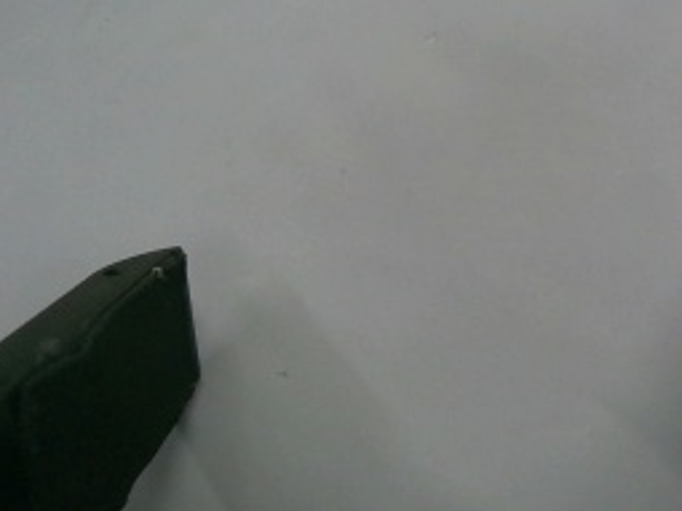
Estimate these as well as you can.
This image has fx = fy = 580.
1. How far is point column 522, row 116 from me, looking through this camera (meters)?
Roughly 0.114 meters from the viewpoint.
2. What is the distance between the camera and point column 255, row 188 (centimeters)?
It's about 11.5 centimeters away.
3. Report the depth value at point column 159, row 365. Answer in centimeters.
It's about 8.0 centimeters away.
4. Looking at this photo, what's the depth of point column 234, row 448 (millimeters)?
Estimated at 95 millimeters.
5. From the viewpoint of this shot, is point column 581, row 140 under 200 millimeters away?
Yes
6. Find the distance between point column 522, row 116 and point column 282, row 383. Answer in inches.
I'd say 2.7 inches.
